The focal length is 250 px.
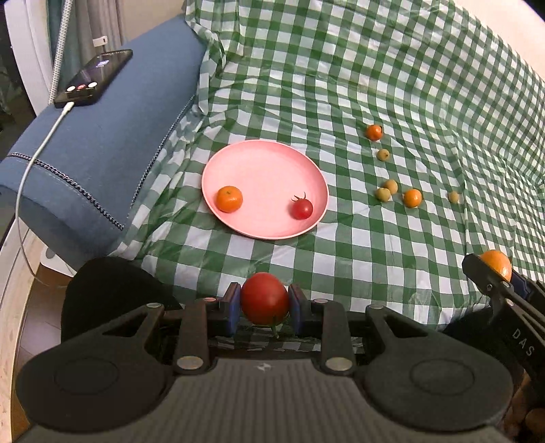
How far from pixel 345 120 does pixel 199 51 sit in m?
0.36

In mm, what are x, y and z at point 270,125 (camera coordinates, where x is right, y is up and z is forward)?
(7, 208, 486)

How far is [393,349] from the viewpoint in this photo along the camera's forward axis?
0.06 meters

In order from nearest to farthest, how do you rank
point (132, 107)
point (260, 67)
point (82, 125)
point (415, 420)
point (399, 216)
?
point (415, 420), point (82, 125), point (132, 107), point (399, 216), point (260, 67)

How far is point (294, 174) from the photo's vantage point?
1.372 ft

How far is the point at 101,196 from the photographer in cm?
23.8

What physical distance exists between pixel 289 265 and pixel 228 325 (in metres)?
0.25

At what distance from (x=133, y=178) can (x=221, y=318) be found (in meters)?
0.28

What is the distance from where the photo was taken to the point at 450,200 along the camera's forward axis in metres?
0.47

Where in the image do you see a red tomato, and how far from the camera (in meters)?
[265, 298], 0.123 meters

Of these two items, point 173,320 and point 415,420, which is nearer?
point 415,420

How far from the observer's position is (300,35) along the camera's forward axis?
517mm

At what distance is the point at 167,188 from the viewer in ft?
1.13

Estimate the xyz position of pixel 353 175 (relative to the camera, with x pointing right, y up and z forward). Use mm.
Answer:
(165, 100, 456)

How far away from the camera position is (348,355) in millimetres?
62

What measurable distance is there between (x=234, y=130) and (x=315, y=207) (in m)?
0.22

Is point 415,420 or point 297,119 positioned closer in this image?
point 415,420

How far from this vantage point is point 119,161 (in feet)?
0.87
